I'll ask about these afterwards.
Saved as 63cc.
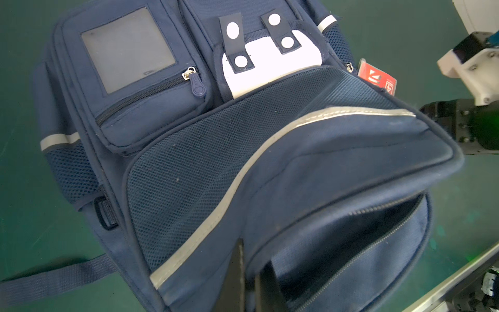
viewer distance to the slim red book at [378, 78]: 328 millimetres
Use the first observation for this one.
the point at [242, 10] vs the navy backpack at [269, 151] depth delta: 95 millimetres
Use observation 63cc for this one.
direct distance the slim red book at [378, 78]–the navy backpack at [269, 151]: 329 millimetres
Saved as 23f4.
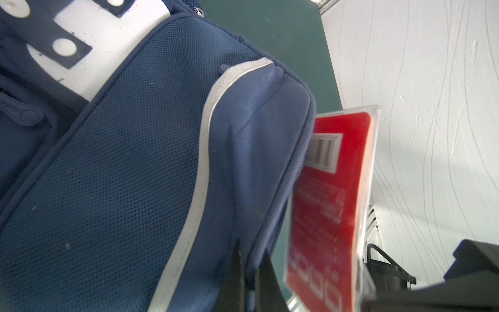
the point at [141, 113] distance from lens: 122 millimetres
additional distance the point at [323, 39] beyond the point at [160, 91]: 497 millimetres
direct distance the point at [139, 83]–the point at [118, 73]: 16 millimetres
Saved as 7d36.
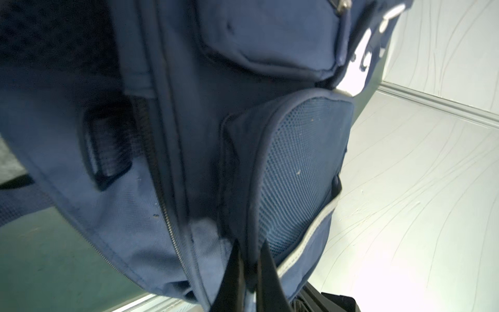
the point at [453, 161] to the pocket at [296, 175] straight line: 805 millimetres
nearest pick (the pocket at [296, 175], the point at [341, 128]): the pocket at [296, 175]
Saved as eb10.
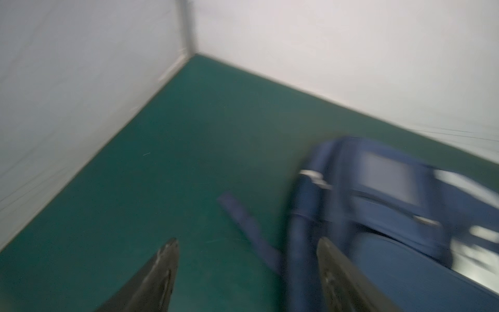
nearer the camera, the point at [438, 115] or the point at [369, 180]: the point at [369, 180]
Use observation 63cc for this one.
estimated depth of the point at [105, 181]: 173 millimetres
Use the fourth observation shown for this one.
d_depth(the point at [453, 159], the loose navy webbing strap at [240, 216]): 126 millimetres
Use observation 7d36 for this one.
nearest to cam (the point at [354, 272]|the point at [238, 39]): the point at [238, 39]
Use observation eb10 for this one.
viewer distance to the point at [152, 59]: 396 millimetres
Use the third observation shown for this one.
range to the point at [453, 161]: 578 millimetres
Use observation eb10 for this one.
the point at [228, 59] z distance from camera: 504 millimetres
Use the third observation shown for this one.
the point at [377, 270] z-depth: 621 millimetres
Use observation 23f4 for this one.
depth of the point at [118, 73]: 126 millimetres
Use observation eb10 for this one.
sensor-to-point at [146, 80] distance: 399 millimetres
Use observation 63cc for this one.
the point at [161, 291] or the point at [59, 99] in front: the point at [161, 291]
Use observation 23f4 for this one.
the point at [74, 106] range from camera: 120 millimetres
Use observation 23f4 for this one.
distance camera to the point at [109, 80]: 124 millimetres
